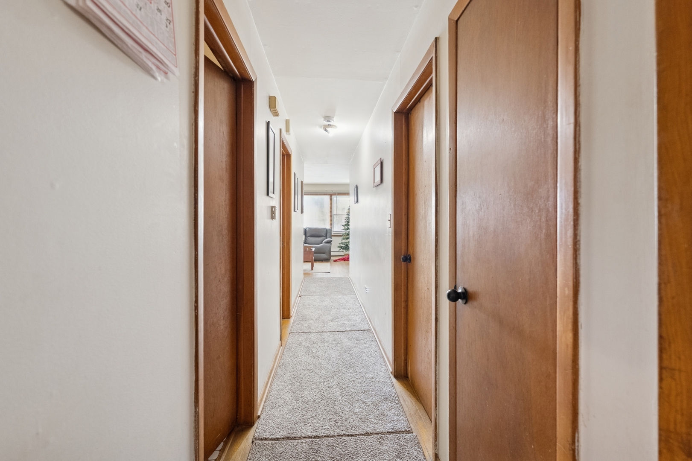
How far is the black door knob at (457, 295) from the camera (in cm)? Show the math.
Edge pixels: (446, 295), (467, 295)
Real size ~ 8.5 cm
Size in the image = 467 - 446 = 21 px
Focal length ~ 270 px
Depth = focal length * real size / size in the image = 270 * 8.5 / 21 = 109.3 cm
